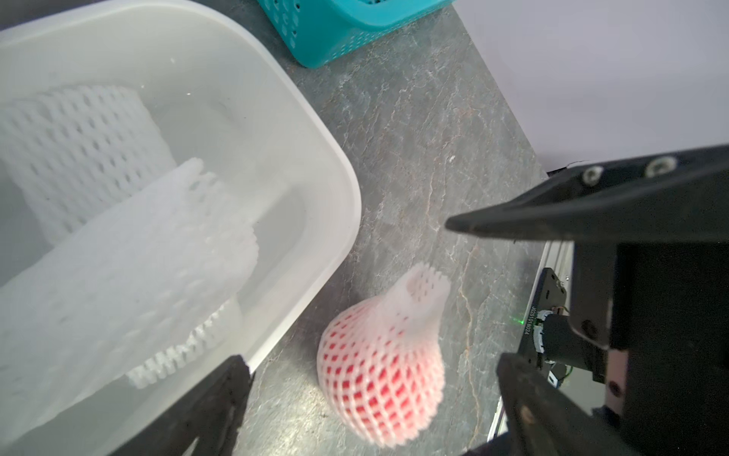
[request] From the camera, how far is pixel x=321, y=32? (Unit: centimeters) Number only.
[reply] 18.7
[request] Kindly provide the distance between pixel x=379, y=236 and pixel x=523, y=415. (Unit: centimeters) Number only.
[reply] 18.9
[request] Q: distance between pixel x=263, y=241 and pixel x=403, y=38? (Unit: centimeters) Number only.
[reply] 28.4
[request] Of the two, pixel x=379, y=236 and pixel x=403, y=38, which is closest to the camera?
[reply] pixel x=379, y=236
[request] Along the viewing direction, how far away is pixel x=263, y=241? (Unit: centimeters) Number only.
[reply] 19.8
